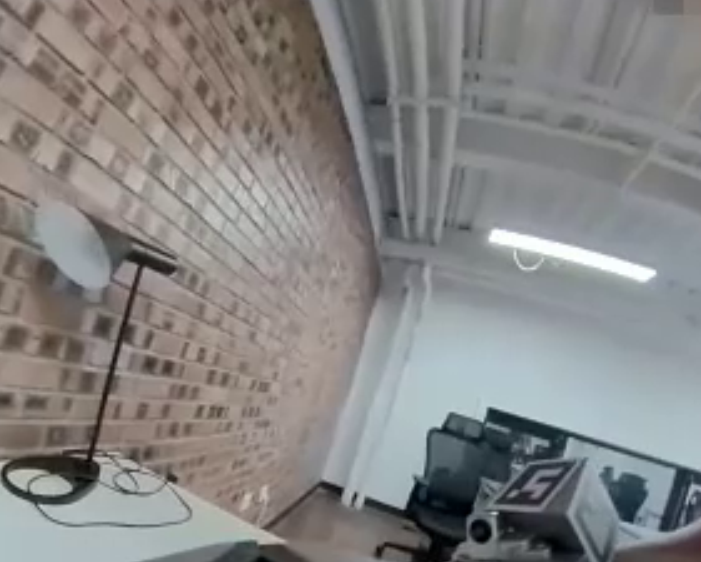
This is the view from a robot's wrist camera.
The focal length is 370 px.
When the spot at pixel x=477, y=515 and the spot at pixel x=530, y=58 are compared by distance to the camera, the closer is the spot at pixel x=477, y=515.
When the spot at pixel x=535, y=305 and the spot at pixel x=203, y=288 are compared by distance to the camera, the closer is the spot at pixel x=203, y=288.
When the spot at pixel x=360, y=425 and the spot at pixel x=500, y=41 are compared by distance to the camera, the closer is the spot at pixel x=500, y=41.
The spot at pixel x=21, y=303 appears at a camera distance of 0.5 m.
The segment joining the spot at pixel x=203, y=288 and the spot at pixel x=21, y=303 has a length of 0.5 m.
Going straight from the spot at pixel x=535, y=305 to the spot at pixel x=500, y=41 covers 2.6 m.
